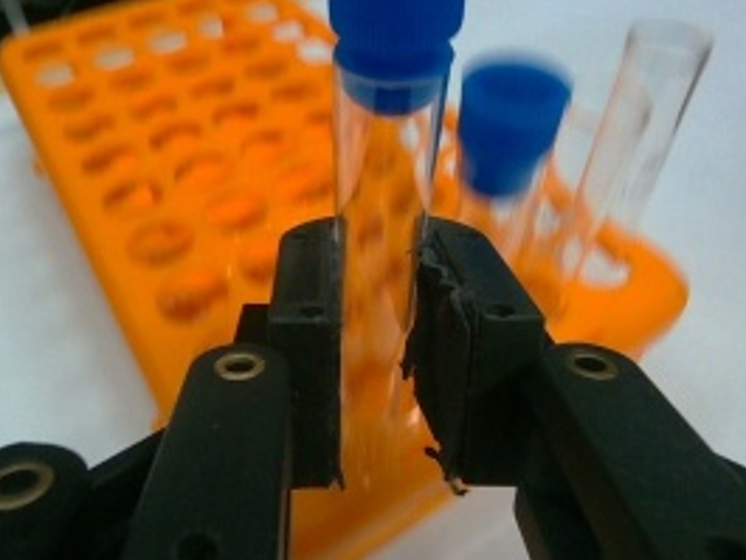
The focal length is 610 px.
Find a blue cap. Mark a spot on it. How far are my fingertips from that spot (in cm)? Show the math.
Where the fingertips would meet: pixel (373, 292), depth ≈ 11.4 cm
Blue cap: pixel (513, 88), depth ≈ 9.4 cm
Forward = object depth − fingertip depth = 9.4 − 11.4 = -2.0 cm
Right of the fingertips ≈ 2.0 cm
Down from the fingertips ≈ -3.3 cm
Total distance = √(forward² + right² + down²) = √((-2.0)² + 2.0² + (-3.3)²) = 4.3 cm
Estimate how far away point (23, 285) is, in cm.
22.3
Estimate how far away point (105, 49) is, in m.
0.251
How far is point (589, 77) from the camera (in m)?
0.308
